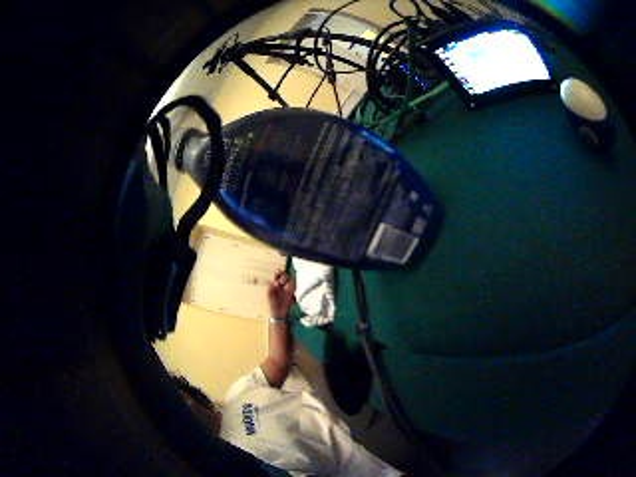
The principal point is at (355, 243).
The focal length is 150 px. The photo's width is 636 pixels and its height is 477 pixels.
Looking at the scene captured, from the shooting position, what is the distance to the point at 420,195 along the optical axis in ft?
0.366

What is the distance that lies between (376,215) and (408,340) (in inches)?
4.89

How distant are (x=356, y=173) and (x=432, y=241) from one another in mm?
95

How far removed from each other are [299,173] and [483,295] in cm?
14.9

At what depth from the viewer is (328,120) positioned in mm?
76

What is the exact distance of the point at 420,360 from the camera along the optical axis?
0.071 metres

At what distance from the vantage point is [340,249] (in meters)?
0.110

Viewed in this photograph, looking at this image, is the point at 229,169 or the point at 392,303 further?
the point at 392,303

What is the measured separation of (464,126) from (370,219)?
0.164 metres

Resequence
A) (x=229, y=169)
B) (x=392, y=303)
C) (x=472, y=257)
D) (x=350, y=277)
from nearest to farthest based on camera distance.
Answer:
1. (x=229, y=169)
2. (x=472, y=257)
3. (x=392, y=303)
4. (x=350, y=277)

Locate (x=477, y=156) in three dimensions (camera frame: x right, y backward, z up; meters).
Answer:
(0.116, -0.102, 0.084)

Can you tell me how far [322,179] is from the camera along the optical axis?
0.289 ft

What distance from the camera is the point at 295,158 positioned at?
0.077 m

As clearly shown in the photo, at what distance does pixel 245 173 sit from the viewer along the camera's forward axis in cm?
6.9

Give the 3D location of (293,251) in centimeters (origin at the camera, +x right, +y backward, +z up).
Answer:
(-4.4, -10.2, -0.5)

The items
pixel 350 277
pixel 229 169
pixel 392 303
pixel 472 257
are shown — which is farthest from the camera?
pixel 350 277

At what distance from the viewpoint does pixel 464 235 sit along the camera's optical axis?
10.9 centimetres

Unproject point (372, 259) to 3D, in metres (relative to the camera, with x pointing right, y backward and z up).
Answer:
(0.014, -0.122, -0.013)

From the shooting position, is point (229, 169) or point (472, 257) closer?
point (229, 169)

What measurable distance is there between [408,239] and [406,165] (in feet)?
0.192

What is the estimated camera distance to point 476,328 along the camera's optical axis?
80 millimetres

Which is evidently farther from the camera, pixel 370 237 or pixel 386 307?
pixel 386 307

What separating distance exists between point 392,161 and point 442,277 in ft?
0.337
